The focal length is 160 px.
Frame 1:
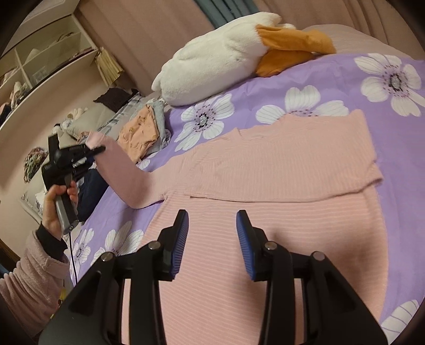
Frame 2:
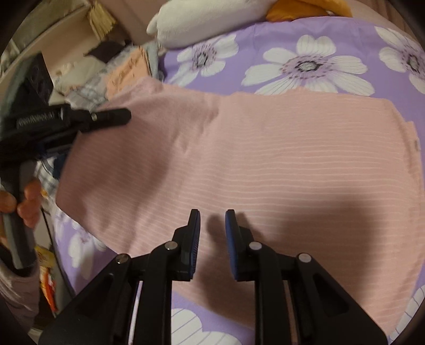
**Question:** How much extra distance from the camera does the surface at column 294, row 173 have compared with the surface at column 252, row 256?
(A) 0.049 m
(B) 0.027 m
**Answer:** (A) 0.049 m

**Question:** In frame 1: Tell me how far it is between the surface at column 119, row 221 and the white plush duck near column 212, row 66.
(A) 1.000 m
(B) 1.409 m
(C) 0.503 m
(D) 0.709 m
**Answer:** (C) 0.503 m

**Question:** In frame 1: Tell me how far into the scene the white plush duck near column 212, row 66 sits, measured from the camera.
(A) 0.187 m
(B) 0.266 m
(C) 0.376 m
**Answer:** (C) 0.376 m

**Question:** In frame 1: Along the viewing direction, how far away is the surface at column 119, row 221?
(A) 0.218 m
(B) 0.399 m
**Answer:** (B) 0.399 m

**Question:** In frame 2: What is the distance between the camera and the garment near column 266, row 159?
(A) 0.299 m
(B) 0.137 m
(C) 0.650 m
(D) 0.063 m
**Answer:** (B) 0.137 m

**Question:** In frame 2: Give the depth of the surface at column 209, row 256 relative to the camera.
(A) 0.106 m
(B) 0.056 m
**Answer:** (A) 0.106 m

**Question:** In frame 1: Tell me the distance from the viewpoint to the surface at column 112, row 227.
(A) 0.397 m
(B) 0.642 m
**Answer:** (A) 0.397 m

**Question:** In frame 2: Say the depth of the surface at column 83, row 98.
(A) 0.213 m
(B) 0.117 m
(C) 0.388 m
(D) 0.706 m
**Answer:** (D) 0.706 m

